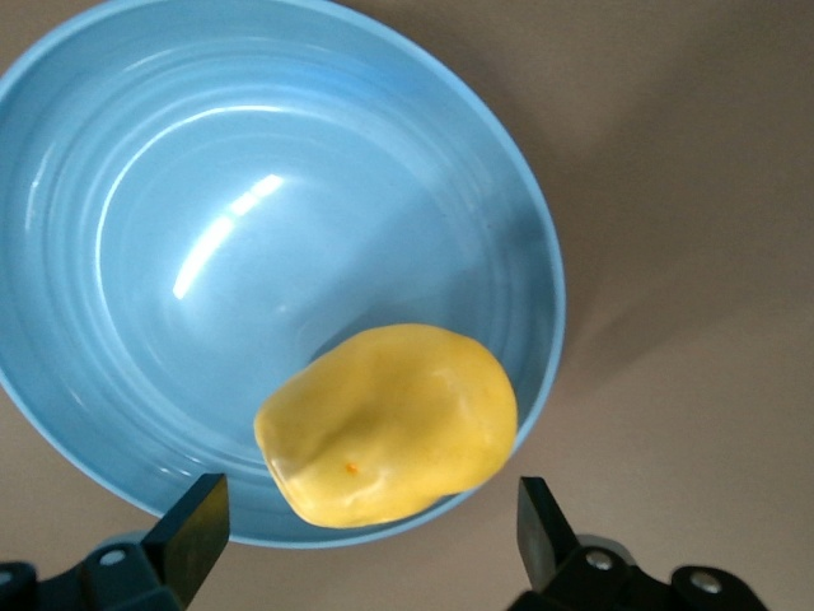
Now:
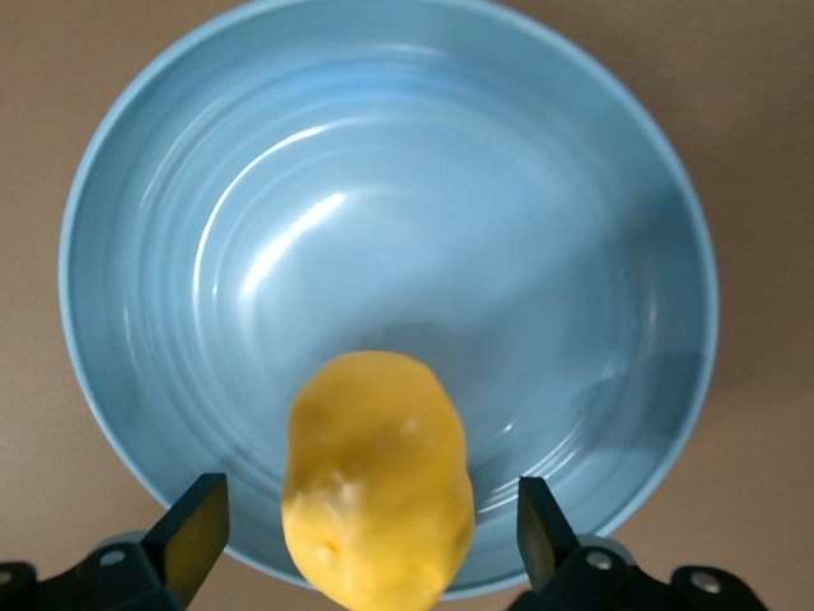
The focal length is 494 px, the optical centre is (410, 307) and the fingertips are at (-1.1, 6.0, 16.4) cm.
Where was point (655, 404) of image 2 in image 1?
[532, 336]
